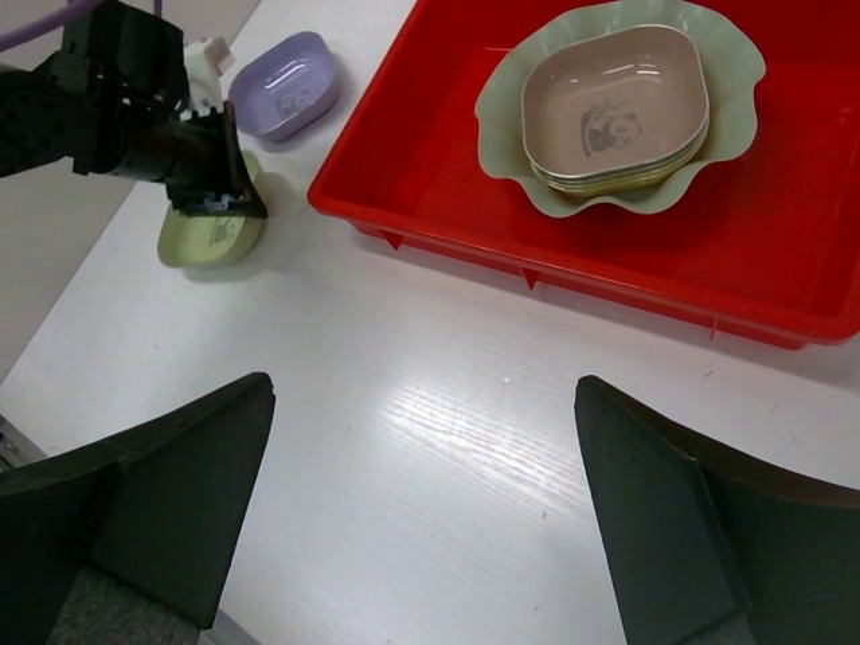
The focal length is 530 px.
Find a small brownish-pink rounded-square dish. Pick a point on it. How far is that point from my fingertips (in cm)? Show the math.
Where the fingertips would meet: at (421, 386), depth ≈ 14.9 cm
Small brownish-pink rounded-square dish: at (616, 101), depth ≈ 46.3 cm
Forward = object depth - fingertip depth = 46.3 - 14.9 = 31.4 cm
Right of the fingertips ≈ 16.0 cm
Down from the fingertips ≈ -21.1 cm
Straight-line distance = √(forward² + right² + down²) = √(31.4² + 16.0² + (-21.1)²) = 41.1 cm
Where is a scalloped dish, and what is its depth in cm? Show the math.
Location: (733, 63)
Edges: (476, 114), (752, 101)
Apparent span = √((752 - 476)² + (114 - 101)²) = 276 px
True span ≈ 21.5 cm
Distance = focal length × true span / apparent span = 530 × 21.5 / 276 = 41.3 cm
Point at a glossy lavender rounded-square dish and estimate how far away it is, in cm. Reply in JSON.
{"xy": [288, 88], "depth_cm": 68.1}
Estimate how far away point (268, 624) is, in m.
0.427
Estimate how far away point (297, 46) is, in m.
0.672
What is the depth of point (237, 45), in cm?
77.1
